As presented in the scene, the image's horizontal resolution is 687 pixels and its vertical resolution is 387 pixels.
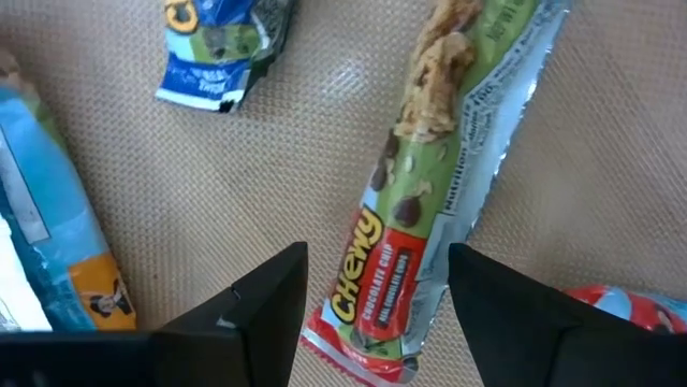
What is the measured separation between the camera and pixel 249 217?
11.7 centimetres

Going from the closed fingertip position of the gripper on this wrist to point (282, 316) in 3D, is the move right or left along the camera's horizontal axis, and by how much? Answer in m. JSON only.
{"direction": "left", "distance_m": 0.024}

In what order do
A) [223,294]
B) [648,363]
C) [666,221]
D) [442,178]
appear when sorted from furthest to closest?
1. [666,221]
2. [442,178]
3. [223,294]
4. [648,363]

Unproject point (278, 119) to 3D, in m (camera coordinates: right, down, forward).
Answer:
(-0.022, -0.025, 0.111)

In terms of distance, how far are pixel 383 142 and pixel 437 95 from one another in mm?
28

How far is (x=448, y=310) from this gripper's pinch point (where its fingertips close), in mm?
35

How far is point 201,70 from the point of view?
9.3 cm

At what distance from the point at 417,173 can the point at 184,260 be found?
0.085 m

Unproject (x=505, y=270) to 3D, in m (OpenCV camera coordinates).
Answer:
(0.038, 0.018, 0.083)

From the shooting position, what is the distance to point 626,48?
0.345 ft

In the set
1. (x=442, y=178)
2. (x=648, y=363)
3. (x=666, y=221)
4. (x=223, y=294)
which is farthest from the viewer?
(x=666, y=221)

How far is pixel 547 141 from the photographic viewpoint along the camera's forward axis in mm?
110

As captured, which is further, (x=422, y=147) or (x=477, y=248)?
(x=477, y=248)

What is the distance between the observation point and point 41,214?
10.0cm

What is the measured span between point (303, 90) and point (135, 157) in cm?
6.0

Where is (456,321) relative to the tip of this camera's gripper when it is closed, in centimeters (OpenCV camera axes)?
(2.9, 2.5, 1.2)

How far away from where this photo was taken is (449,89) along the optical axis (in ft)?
0.284

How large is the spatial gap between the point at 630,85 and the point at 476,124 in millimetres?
58

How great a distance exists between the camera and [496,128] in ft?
0.313

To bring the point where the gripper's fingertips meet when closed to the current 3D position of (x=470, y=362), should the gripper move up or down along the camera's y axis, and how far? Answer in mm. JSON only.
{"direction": "down", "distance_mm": 41}

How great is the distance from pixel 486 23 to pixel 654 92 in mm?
66

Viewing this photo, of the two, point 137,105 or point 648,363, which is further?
point 137,105

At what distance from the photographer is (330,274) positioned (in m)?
0.120

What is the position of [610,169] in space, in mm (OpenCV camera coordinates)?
(85, -9, 111)

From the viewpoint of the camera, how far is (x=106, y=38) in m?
0.109
